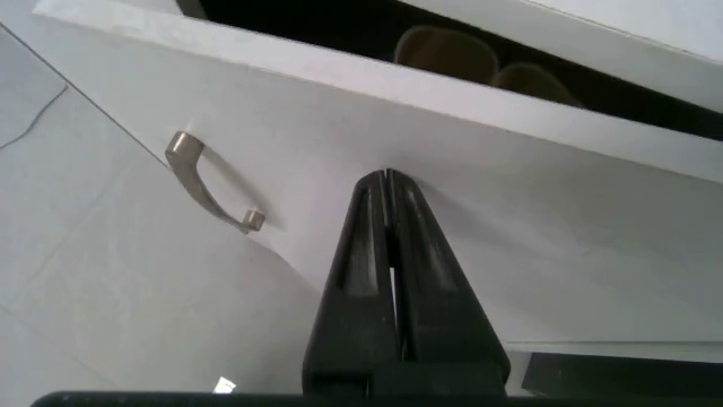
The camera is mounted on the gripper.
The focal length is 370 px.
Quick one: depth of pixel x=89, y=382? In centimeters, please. 88.6cm from the camera.
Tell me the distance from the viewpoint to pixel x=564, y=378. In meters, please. Its depth is about 0.736m.
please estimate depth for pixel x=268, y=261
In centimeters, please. I'd say 98.2cm.
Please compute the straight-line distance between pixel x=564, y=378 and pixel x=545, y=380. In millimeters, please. I get 64mm.
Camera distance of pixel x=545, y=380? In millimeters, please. It's about 791mm away.
